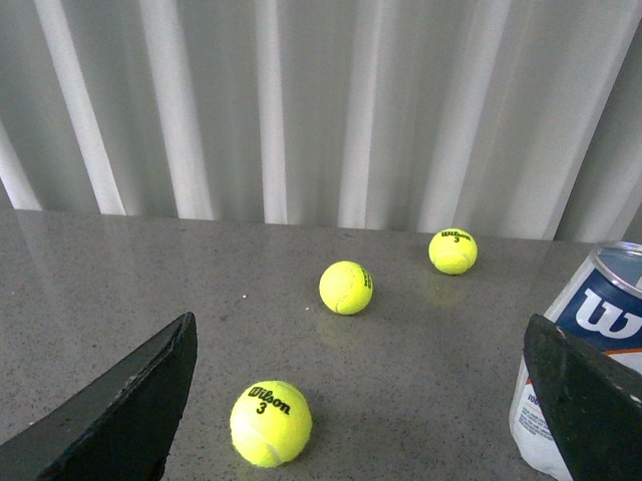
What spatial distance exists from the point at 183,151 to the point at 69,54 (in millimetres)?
192

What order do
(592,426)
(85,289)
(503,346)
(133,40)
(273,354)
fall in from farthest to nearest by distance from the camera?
(133,40) → (85,289) → (503,346) → (273,354) → (592,426)

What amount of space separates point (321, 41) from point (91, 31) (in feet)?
1.042

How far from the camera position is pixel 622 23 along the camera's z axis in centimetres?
51.6

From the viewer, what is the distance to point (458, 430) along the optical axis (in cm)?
37.7

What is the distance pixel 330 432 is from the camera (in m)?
0.368

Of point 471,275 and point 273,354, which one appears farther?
point 471,275

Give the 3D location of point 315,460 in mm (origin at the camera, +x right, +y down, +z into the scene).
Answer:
(-4, 185, 344)

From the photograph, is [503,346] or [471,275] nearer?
[503,346]

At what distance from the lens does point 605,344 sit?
27.0 cm

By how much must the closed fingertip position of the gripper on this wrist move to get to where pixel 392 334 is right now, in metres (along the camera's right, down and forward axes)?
(0.078, 0.085, 0.382)

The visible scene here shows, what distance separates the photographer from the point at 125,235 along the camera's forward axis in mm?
645

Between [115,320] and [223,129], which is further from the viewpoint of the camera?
[223,129]

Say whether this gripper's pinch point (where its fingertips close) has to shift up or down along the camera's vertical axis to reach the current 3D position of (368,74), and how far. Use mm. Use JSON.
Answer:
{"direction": "up", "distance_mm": 264}

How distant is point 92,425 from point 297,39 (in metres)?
0.577

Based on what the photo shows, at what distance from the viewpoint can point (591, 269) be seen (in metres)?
0.265

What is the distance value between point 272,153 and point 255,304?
0.251 m

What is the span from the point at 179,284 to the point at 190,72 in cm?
30.0

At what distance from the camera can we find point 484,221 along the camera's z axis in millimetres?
712

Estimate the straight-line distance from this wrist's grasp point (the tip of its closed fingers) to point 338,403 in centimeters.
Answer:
32.3

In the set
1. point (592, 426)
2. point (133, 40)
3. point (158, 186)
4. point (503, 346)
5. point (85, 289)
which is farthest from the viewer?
point (158, 186)

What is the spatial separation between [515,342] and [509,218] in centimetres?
29.5

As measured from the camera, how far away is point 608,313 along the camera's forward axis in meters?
0.258

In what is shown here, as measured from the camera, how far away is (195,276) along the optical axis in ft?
1.849

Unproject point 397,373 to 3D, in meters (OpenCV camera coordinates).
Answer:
(0.083, 0.137, 0.432)

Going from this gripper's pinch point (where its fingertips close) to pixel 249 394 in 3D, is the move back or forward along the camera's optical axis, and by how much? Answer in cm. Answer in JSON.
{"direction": "forward", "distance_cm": 22.8}

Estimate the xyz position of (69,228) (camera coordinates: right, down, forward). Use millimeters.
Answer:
(-415, -29, 657)
